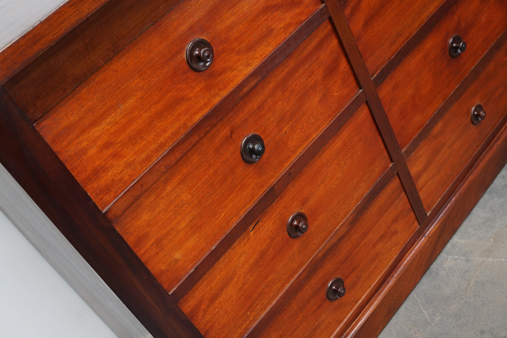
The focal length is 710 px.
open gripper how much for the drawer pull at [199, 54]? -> 0.05 m
